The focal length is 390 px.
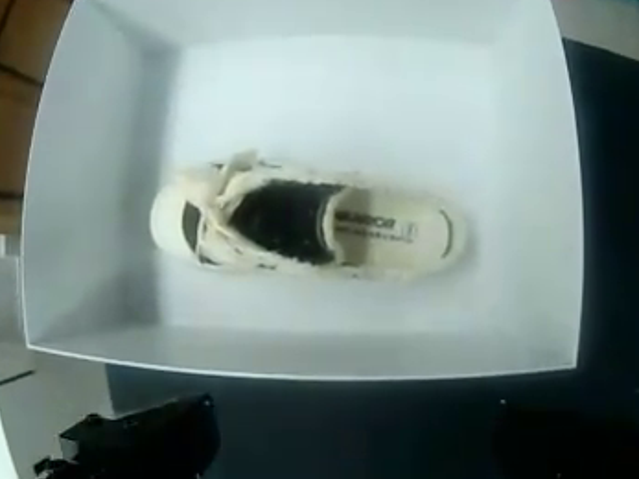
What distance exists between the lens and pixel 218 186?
28.1 cm

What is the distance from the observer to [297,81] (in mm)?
357

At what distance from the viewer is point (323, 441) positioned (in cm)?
33.5

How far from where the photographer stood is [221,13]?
12.34 inches

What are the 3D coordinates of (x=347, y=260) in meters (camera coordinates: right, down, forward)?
(0.022, 0.017, 0.313)

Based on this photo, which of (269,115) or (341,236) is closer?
(341,236)

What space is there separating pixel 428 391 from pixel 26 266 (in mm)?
351

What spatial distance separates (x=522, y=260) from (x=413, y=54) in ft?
0.73

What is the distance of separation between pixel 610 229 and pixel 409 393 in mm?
269

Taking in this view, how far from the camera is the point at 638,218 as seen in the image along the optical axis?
0.32m

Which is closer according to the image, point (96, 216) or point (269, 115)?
point (96, 216)

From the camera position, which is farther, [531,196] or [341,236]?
[341,236]

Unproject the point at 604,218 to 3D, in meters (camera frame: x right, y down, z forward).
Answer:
(0.293, -0.027, 0.324)

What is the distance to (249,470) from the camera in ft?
1.11

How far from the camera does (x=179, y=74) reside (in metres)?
0.37

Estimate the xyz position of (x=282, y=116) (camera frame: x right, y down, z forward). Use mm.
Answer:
(-36, -116, 356)

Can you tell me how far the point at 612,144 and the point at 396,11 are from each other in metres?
0.27

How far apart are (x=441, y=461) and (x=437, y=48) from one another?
0.41 m

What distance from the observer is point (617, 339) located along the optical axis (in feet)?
1.03

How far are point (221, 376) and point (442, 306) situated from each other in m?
0.22

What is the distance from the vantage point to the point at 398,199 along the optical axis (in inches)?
12.57
